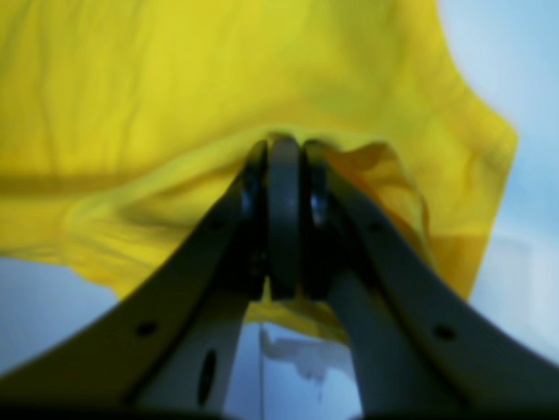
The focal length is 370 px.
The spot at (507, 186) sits 18 centimetres from the camera.
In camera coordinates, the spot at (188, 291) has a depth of 7 centimetres.
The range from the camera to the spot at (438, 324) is 6 centimetres.
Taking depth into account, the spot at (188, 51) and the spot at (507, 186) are 17 centimetres apart.
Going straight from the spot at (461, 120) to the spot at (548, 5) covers 6 centimetres.
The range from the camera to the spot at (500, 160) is 18 centimetres.
